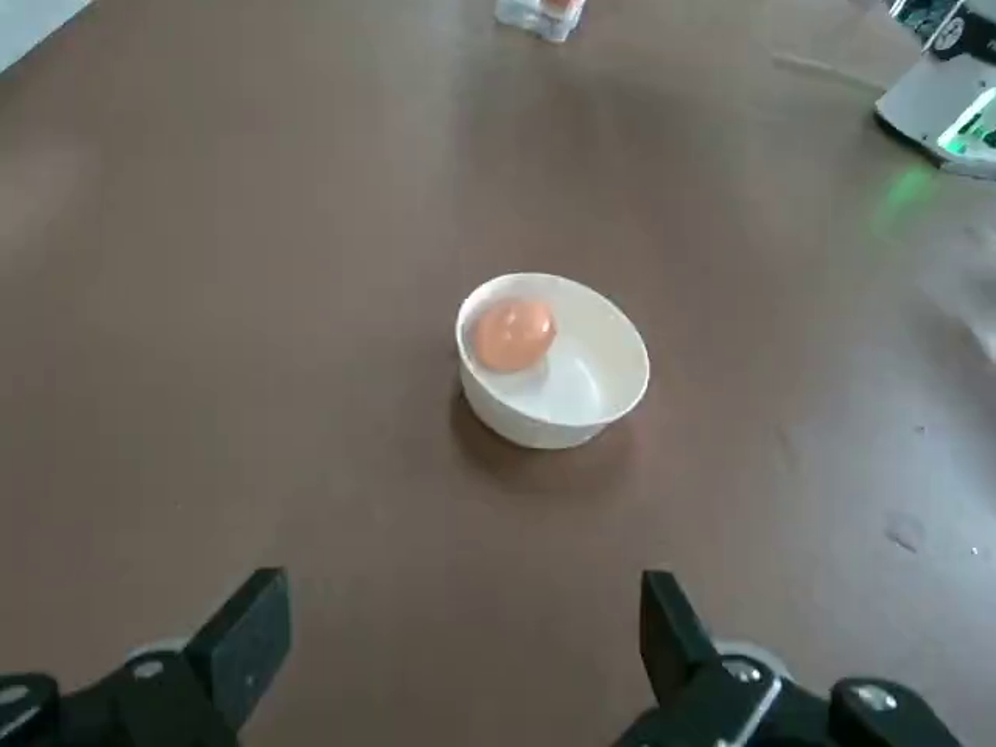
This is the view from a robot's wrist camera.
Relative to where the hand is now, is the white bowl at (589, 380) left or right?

Right

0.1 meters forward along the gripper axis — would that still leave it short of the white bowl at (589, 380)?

Yes

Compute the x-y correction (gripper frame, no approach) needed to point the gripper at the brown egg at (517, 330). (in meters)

Right: 0.015 meters / up: 0.054 meters

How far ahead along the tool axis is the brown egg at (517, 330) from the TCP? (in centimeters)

22.7 centimeters

